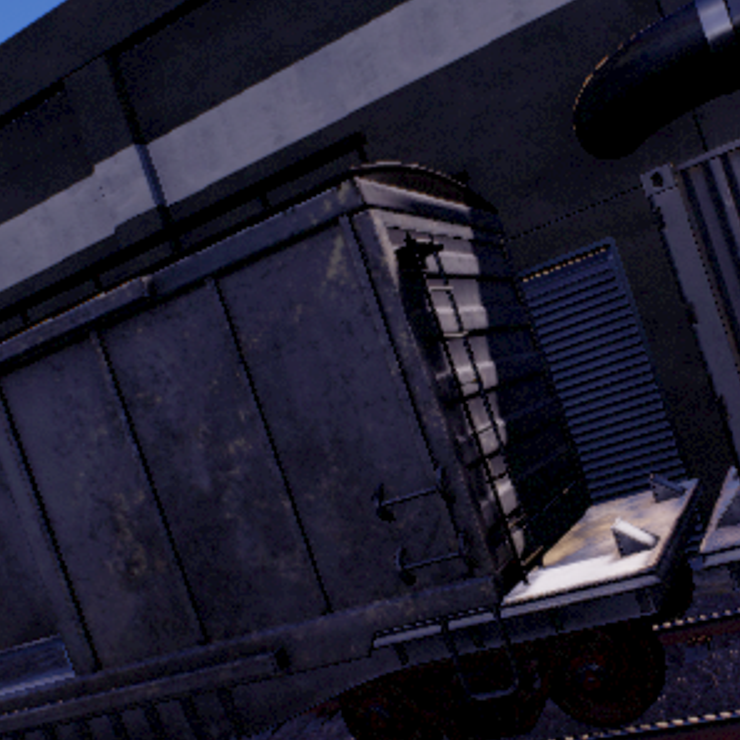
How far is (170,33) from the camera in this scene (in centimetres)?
1334

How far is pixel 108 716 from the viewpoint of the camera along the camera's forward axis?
8.20 m

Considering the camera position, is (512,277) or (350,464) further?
(512,277)

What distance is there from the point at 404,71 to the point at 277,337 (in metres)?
6.31

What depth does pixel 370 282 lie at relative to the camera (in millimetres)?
6152

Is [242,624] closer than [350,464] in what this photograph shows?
No

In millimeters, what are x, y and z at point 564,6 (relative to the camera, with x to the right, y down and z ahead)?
(2559, -4696, 10261)

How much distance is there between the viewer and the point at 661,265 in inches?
390

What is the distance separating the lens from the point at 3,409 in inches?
322

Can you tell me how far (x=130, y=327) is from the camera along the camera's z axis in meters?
7.39

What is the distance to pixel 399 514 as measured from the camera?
247 inches

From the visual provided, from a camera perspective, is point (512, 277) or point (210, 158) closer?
point (512, 277)

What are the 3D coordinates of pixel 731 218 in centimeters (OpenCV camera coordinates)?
(249, -105, 518)

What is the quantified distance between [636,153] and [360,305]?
5573 millimetres

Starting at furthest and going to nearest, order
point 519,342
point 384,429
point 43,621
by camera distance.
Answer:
point 43,621
point 519,342
point 384,429

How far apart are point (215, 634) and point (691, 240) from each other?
5.20 m

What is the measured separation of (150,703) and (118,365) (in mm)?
3116

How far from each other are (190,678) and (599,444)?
619cm

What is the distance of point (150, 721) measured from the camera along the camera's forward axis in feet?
26.1

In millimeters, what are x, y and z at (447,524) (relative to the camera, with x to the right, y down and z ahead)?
(612, 1184, 6021)

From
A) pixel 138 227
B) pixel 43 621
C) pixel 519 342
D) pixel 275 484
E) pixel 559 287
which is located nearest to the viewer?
pixel 275 484

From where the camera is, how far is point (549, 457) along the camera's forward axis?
7768 mm

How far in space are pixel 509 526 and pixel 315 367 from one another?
6.51 feet
